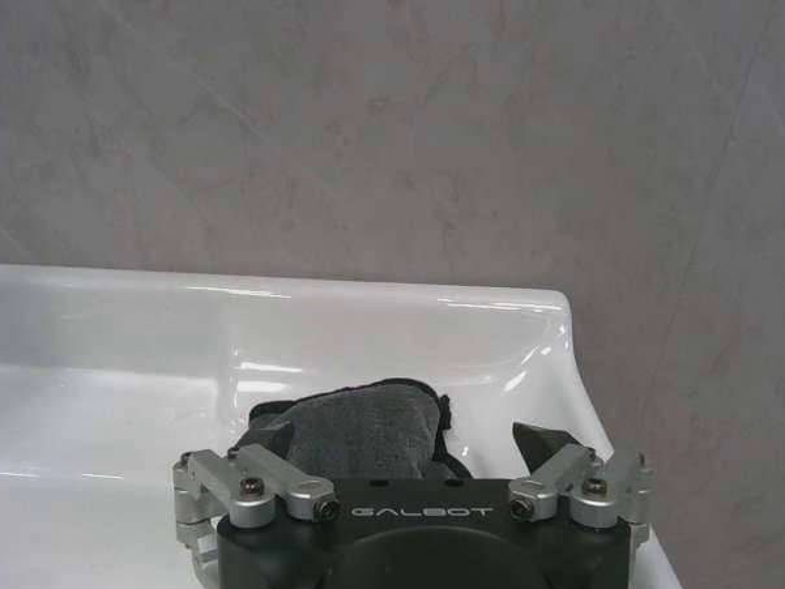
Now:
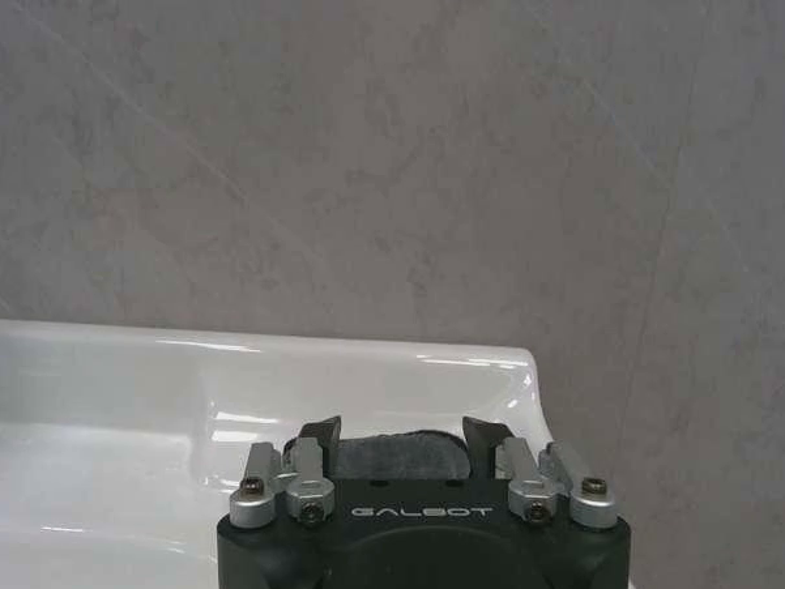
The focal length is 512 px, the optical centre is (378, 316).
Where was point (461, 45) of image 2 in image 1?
out of view
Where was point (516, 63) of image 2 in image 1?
out of view
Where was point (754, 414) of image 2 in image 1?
out of view
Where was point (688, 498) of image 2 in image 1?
[721, 438]
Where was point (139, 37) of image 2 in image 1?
out of view
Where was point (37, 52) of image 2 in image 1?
out of view
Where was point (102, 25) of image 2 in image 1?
out of view
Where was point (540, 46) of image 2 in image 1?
out of view
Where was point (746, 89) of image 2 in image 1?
out of view
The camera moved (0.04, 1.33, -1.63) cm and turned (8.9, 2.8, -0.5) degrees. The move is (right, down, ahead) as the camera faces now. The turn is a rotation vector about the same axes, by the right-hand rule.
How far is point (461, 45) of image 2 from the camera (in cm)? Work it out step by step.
Same point in image 1: out of view, so can't triangulate
Estimated depth ≈ 28.9 cm
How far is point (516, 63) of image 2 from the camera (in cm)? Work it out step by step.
Same point in image 1: out of view, so can't triangulate
Estimated depth ≈ 29.3 cm
